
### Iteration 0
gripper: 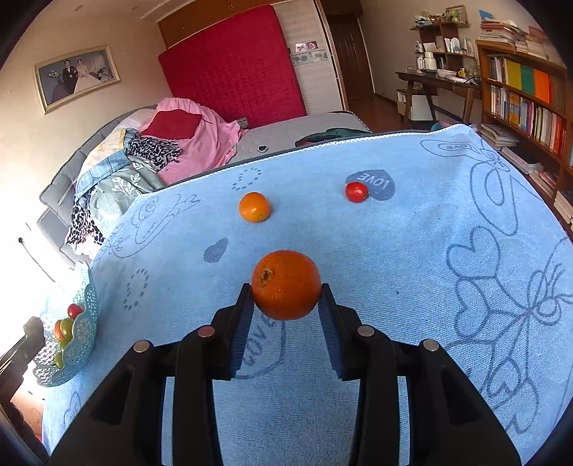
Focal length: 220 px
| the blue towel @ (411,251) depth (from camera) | 18.1 centimetres |

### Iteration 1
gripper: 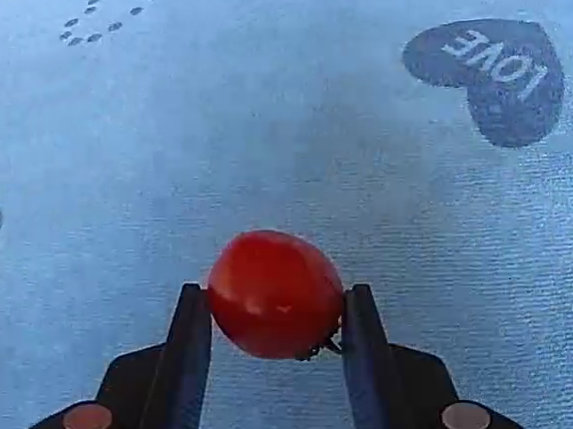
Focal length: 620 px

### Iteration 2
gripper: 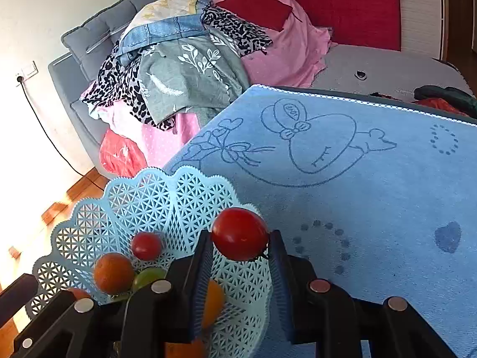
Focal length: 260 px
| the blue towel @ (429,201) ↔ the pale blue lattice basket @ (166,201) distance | 26.3 centimetres |
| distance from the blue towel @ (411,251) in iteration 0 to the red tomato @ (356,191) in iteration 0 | 9.3 centimetres |
